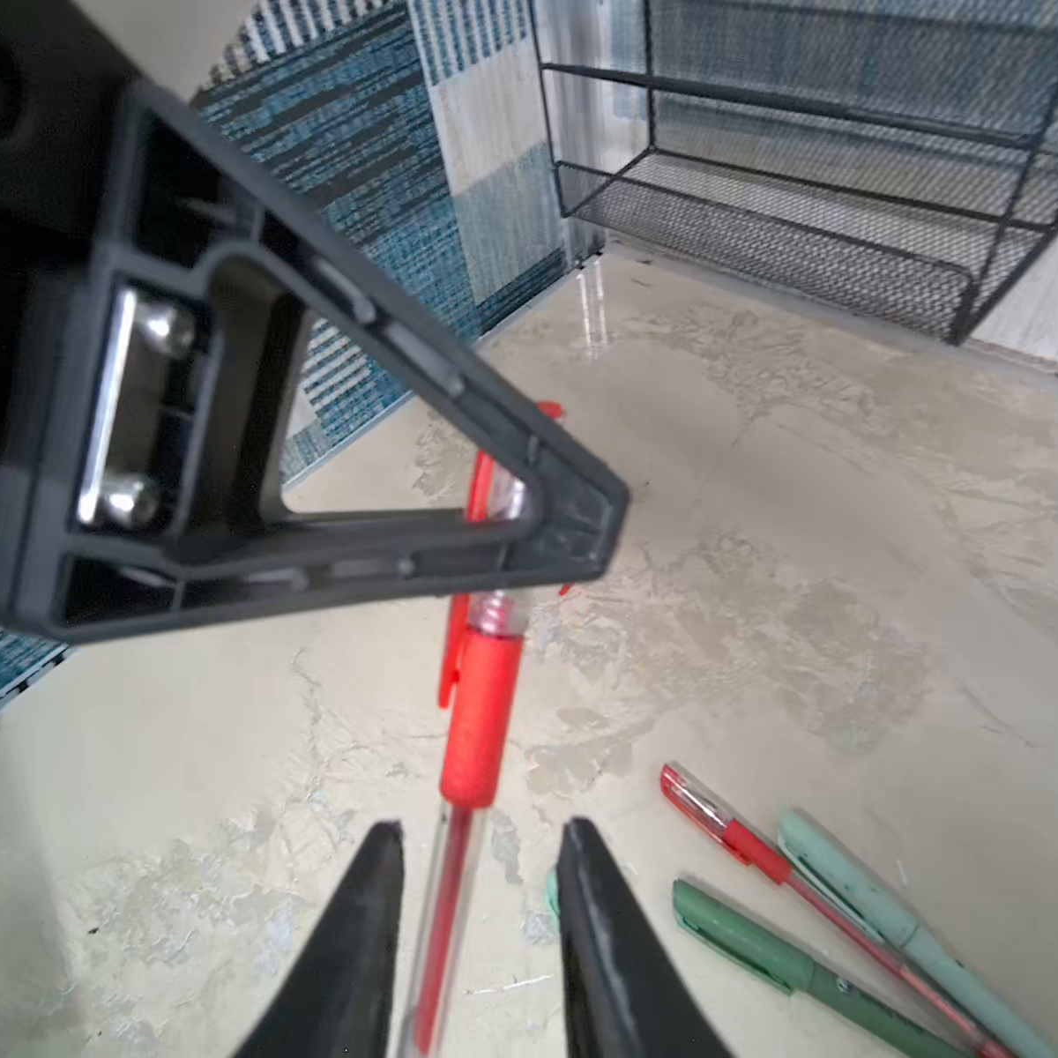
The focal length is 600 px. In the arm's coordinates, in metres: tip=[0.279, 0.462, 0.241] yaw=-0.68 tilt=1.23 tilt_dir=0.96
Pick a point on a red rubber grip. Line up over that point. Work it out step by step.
Red rubber grip: at (469, 747)
Going straight down, the gripper lands at: (585, 1023)
Gap right in the image ≈ 0.000 m
Gap up in the image ≈ 0.016 m
Image right, in the arm's axes = (cos(yaw), sin(yaw)) = (cos(-0.68), sin(-0.68)) = (0.778, -0.629)
Image up, in the arm's axes = (-sin(yaw), cos(yaw)) = (0.629, 0.778)
Move = gap right × image right + gap up × image up = 0.000 × (0.778, -0.629) + 0.016 × (0.629, 0.778) = (0.010, 0.012) m
Target = tip + move = (0.279, 0.462) + (0.010, 0.012) = (0.289, 0.474) m
Length of the move = √(0.010² + 0.012²) = 0.016 m
Lined up already (within 0.02 m)? 0.016 < 0.02, so yes
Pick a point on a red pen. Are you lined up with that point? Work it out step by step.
Red pen: at (711, 813)
Going straight down, the gripper lands at: (585, 1023)
Gap right in the image ≈ 0.070 m
Gap up in the image ≈ 0.071 m
Image right, in the arm's axes = (cos(yaw), sin(yaw)) = (cos(-0.68), sin(-0.68)) = (0.778, -0.629)
Image up, in the arm's axes = (-sin(yaw), cos(yaw)) = (0.629, 0.778)
Move = gap right × image right + gap up × image up = 0.070 × (0.778, -0.629) + 0.071 × (0.629, 0.778) = (0.099, 0.011) m
Target = tip + move = (0.279, 0.462) + (0.099, 0.011) = (0.378, 0.473) m
Length of the move = √(0.099² + 0.011²) = 0.100 m
Lined up (within 0.02 m)? 0.100 ≥ 0.02, so no
